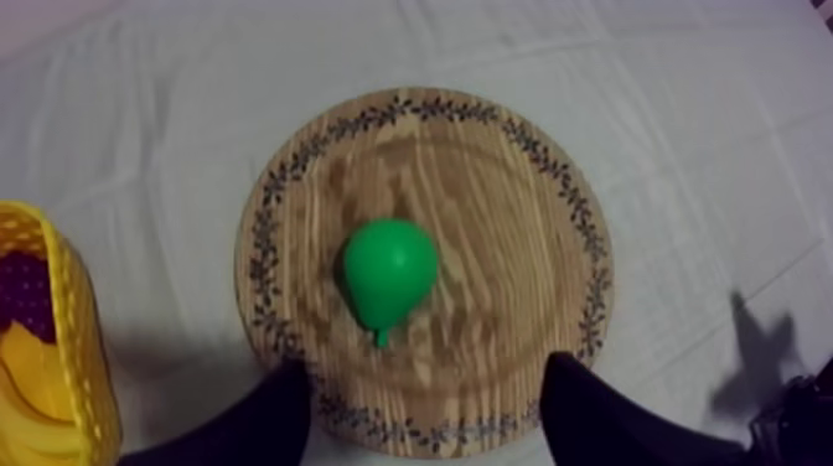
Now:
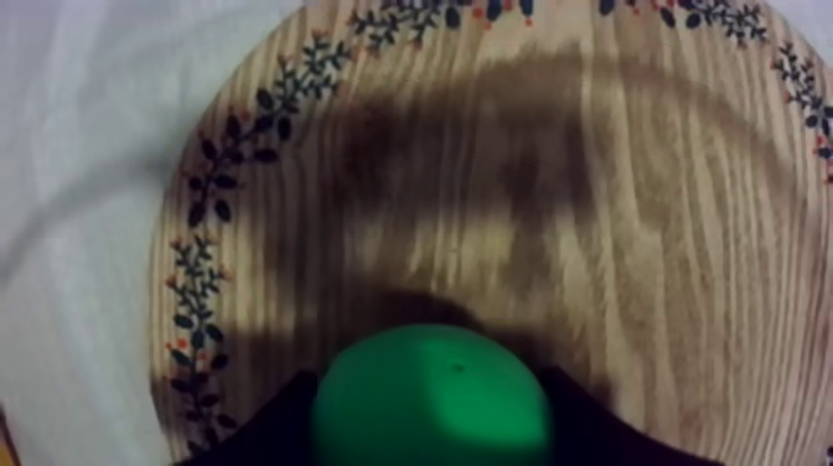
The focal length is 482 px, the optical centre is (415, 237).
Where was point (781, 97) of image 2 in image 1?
[507, 141]
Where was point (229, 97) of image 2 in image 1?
[280, 156]
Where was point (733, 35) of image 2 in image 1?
[480, 120]
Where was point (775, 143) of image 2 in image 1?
[507, 160]
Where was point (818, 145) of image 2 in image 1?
[530, 157]
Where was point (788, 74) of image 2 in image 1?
[510, 131]
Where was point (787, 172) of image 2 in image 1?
[515, 170]
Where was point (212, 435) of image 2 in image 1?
[268, 299]
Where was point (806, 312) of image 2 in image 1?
[543, 228]
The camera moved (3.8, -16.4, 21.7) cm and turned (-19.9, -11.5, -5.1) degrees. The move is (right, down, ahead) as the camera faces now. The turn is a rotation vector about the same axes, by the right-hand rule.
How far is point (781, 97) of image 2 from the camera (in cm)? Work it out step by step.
Same point in image 1: (507, 141)
Lens distortion: too large to triangulate
Estimated depth ≈ 14.3 cm
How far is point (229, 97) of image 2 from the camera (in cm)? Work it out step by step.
Same point in image 1: (280, 156)
Lens distortion: too large to triangulate
Estimated depth ≈ 15.6 cm
